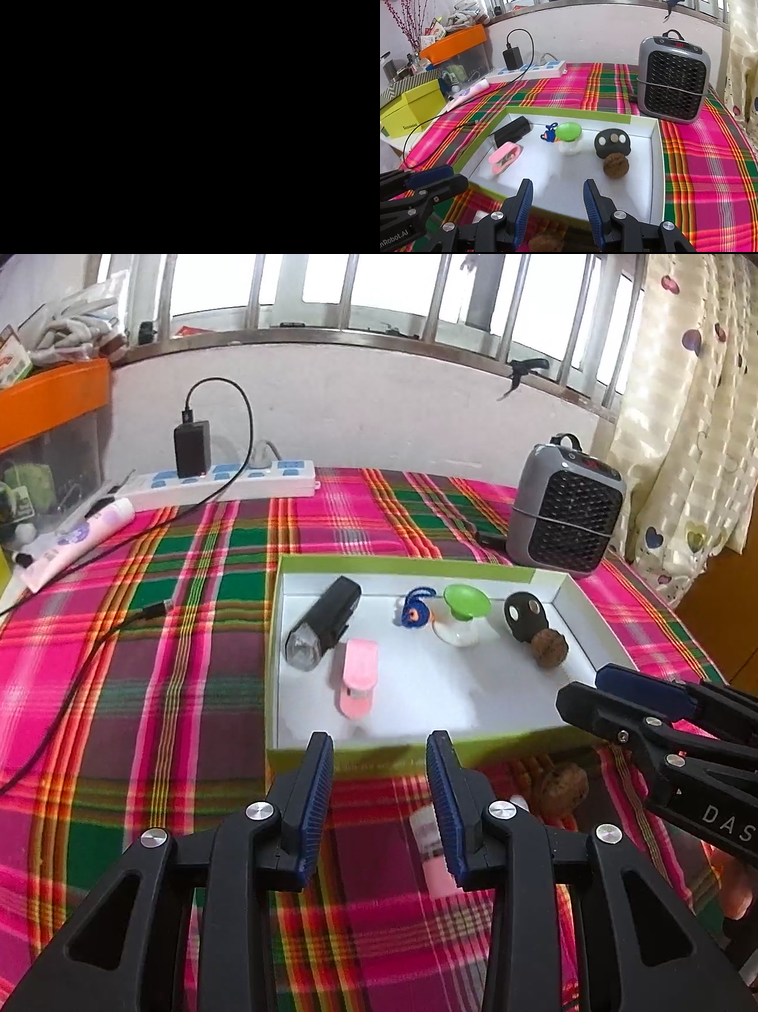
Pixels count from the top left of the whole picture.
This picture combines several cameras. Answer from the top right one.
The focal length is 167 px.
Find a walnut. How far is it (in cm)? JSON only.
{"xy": [615, 165], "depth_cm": 16.7}
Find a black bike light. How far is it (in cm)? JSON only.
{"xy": [512, 130], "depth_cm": 23.4}
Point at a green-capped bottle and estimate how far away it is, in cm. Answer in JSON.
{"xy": [568, 138], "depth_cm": 19.7}
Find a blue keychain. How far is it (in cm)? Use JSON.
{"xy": [548, 133], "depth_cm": 22.5}
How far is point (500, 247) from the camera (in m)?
0.064
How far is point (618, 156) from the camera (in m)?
0.171
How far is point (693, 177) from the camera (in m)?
0.151
